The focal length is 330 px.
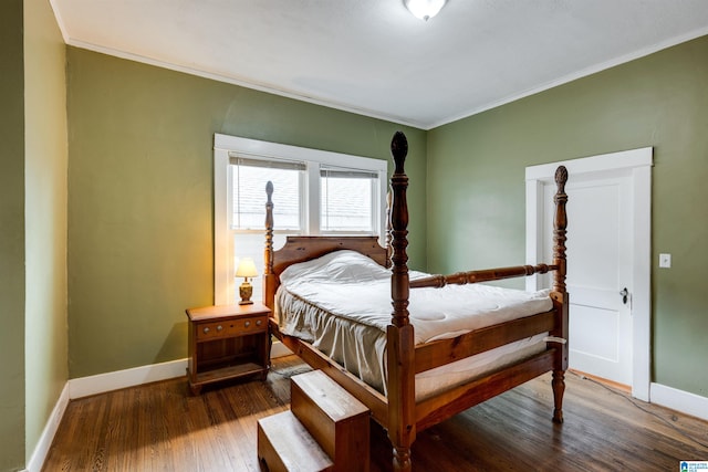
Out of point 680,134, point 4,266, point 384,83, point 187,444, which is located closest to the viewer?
point 4,266

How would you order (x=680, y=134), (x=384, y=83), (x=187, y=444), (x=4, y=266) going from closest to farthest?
1. (x=4, y=266)
2. (x=187, y=444)
3. (x=680, y=134)
4. (x=384, y=83)

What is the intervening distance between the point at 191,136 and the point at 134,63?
69 cm

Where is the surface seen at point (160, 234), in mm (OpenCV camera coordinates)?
(-1681, -10, 2865)

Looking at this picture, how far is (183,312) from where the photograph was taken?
297 centimetres

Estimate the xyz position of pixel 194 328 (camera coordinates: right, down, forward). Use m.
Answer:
(-1.26, 0.73, 2.60)

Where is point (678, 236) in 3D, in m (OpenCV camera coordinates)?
(2.44, 0.00, 2.47)

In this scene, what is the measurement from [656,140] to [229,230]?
368cm

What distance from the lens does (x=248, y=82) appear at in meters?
3.21

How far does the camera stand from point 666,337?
8.32 feet

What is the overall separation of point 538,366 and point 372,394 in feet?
3.95

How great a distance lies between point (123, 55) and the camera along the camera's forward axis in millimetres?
2699

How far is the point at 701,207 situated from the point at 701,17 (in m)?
1.28

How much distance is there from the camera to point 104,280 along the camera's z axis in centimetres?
266

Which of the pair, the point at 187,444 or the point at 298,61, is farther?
the point at 298,61

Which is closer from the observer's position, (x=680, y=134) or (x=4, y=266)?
(x=4, y=266)

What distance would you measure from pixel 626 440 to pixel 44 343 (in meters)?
3.65

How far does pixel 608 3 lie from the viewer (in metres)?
2.07

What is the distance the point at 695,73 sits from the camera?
2.40 meters

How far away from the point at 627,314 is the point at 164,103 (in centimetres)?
442

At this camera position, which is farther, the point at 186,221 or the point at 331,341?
the point at 186,221

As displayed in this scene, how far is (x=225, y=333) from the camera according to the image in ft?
8.88

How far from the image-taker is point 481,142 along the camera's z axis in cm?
386
